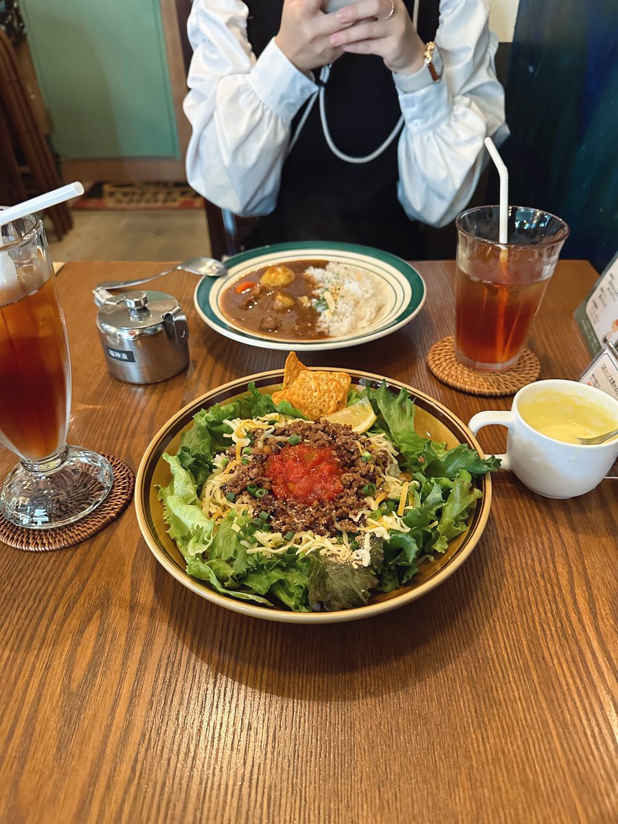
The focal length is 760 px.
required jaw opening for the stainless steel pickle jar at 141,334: 84 mm
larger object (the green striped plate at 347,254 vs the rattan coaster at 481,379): the green striped plate
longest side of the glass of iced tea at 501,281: 147 mm
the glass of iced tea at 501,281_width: 79 mm
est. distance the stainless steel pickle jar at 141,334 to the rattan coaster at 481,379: 304 mm
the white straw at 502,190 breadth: 6 mm
